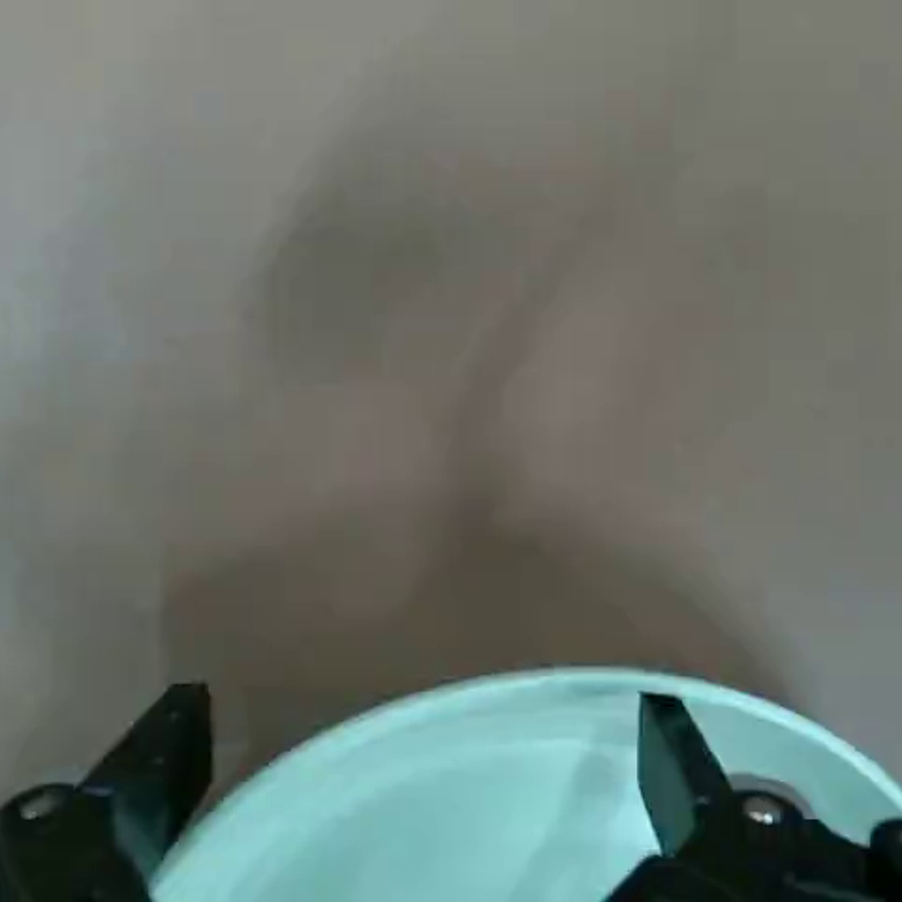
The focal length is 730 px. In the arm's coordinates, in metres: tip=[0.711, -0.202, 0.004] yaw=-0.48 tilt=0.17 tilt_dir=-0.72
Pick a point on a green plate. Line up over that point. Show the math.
Green plate: pixel (483, 788)
Spot straight below the gripper: (428, 697)
Offset right in the picture ≈ 0.011 m
Offset up in the picture ≈ -0.018 m
Picture right, in the arm's axes = (cos(yaw), sin(yaw)) = (cos(-0.48), sin(-0.48)) = (0.887, -0.462)
Picture up, in the arm's axes = (-sin(yaw), cos(yaw)) = (0.462, 0.887)
Move = offset right × picture right + offset up × picture up = 0.011 × (0.887, -0.462) + (-0.018) × (0.462, 0.887) = (0.001, -0.021) m
New position = tip + move = (0.711, -0.202) + (0.001, -0.021) = (0.712, -0.223) m
Distance to move = √(0.001² + (-0.021)²) = 0.021 m
Lined up before the move (within 0.02 m)? 0.021 ≥ 0.02, so no
